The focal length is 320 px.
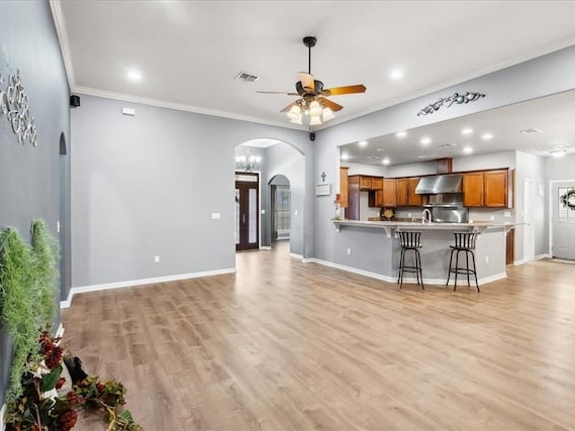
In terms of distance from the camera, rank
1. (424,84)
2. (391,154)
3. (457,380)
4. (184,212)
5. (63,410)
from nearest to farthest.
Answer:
1. (63,410)
2. (457,380)
3. (424,84)
4. (184,212)
5. (391,154)

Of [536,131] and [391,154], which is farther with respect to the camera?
[391,154]

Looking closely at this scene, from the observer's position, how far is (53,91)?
3.06m

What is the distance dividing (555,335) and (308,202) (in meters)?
5.22

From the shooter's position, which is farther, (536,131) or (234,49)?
(536,131)

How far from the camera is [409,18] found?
317 centimetres

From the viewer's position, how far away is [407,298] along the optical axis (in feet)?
15.3

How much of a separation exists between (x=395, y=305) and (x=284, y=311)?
1.55 m

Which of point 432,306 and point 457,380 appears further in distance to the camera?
point 432,306

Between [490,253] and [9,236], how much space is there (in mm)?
6695

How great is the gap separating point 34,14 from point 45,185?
121cm

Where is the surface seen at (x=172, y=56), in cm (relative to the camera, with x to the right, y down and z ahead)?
(-145, -202, 407)

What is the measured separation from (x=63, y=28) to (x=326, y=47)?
2.86 m

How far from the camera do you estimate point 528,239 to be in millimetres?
8031

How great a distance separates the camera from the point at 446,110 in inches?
185

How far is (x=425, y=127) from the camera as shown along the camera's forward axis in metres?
5.18

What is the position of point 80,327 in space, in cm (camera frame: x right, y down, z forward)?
(-234, 127, 369)

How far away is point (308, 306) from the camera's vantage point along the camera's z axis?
4.34 meters

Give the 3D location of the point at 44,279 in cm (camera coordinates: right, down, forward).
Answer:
(-123, 32, 167)

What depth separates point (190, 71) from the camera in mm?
4500

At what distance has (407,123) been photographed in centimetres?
530

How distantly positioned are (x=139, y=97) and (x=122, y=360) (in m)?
4.40

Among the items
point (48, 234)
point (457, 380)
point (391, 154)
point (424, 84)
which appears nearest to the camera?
point (48, 234)
